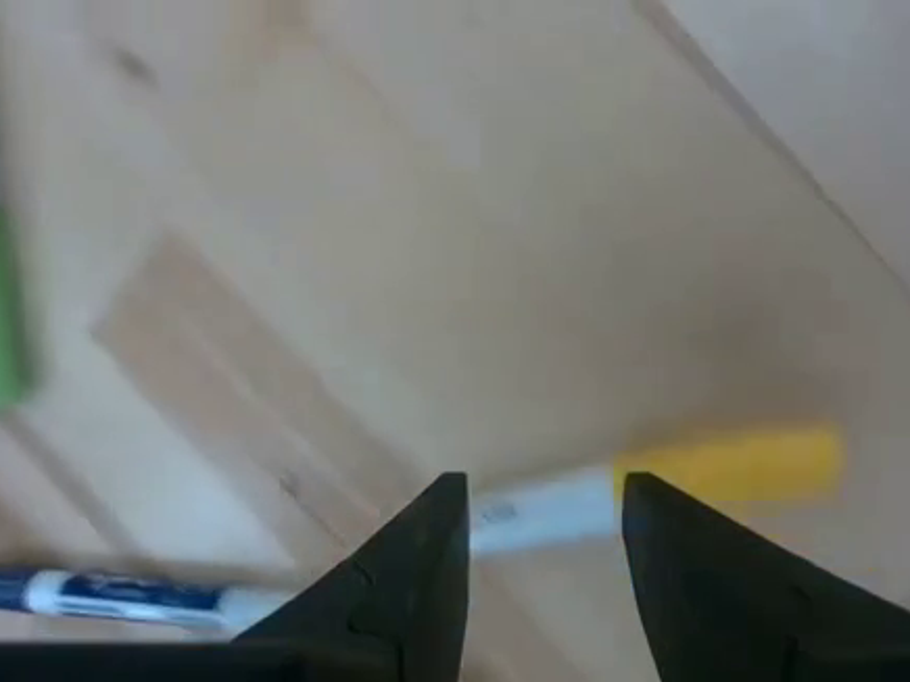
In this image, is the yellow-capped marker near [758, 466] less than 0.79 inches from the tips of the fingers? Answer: No
